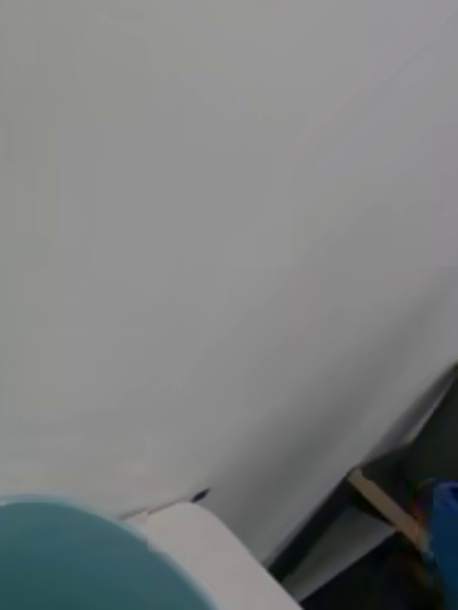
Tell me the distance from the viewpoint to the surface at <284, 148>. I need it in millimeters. About 582 mm.
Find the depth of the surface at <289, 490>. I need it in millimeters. About 1240 mm.
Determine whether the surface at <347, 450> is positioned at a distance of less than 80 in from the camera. Yes.
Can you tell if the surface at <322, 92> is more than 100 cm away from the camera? No.
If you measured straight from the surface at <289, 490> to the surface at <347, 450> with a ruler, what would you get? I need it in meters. About 0.160 m.
